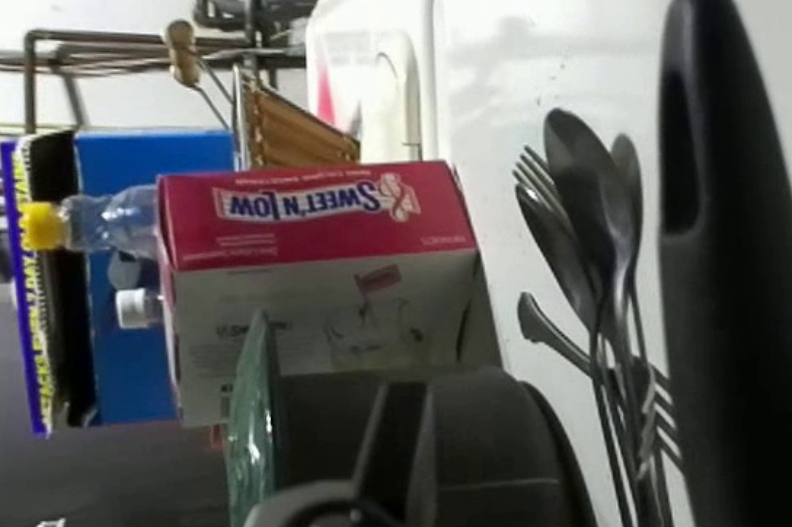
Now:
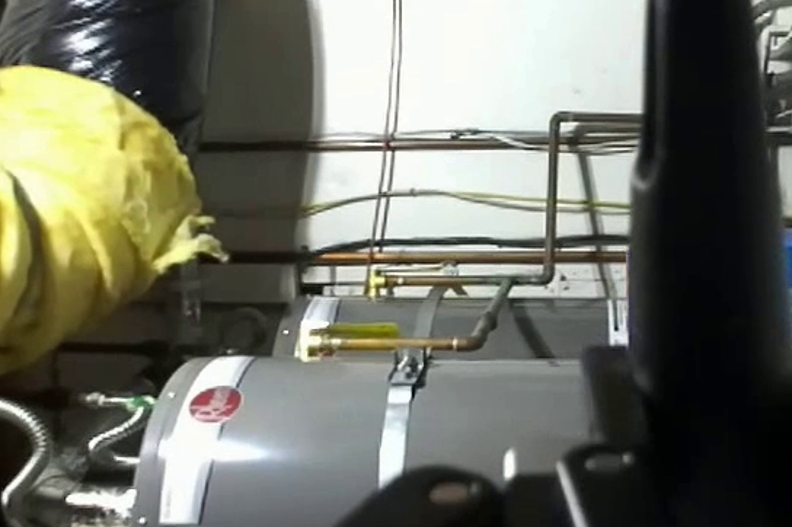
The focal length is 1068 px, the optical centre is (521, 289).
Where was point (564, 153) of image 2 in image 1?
[43, 74]
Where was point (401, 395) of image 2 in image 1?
out of view
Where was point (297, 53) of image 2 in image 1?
out of view
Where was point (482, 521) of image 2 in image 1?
on the gripper
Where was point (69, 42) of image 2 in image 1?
out of view
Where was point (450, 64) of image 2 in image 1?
out of view
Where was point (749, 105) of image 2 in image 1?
moved
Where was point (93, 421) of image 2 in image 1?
out of view
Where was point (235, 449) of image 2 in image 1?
out of view
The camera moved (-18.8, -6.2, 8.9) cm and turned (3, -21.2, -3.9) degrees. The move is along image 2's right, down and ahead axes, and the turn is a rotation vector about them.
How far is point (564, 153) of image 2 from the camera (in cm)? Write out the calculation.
Match in image 1: (43, 74)
Lens distortion: small
With the camera's turn undone = (43, 74) rotated by (-3, 21.2, 3.9) degrees = (481, 131)
Parallax in x = 481 - 564 = -83 px
Pixels from centre = 481 - 521 = -40 px
Depth = (focal length · move right - pixels from centre · move ahead) / parallax = (1068 · (-18.8) - (-40) · 8.9) / (-83) = (-20078.4 - (-356)) / (-83) = -19722.4 / (-83) = 237.6 cm
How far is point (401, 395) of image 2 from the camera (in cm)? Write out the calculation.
Match in image 1: out of view, so can't triangulate
Estimated depth ≈ 149.2 cm
